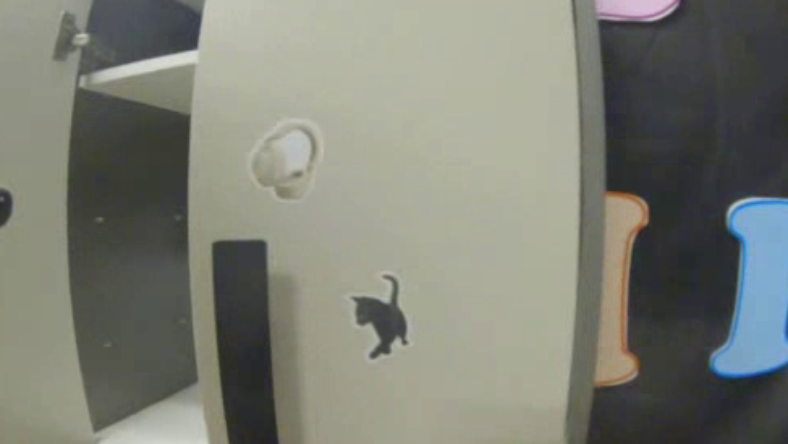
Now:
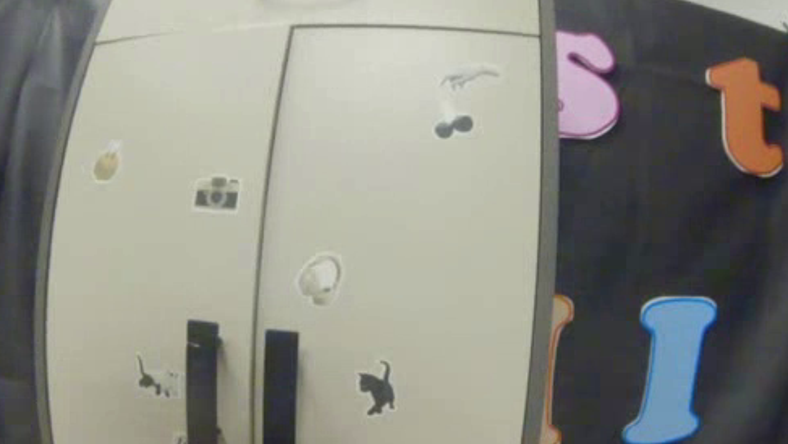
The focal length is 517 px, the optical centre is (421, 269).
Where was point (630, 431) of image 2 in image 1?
[718, 359]
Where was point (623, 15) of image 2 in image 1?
out of view
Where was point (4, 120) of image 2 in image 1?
hidden
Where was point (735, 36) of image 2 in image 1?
out of view
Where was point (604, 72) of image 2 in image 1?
out of view
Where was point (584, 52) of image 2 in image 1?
out of view
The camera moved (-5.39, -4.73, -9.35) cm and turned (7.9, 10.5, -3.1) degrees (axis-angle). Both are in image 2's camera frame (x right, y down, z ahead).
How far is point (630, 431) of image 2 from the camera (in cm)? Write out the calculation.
Match in image 1: (718, 359)
Lens distortion: too large to triangulate
Depth ≈ 84.5 cm
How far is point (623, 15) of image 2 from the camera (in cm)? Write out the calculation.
Match in image 1: out of view, so can't triangulate
Depth ≈ 83.8 cm
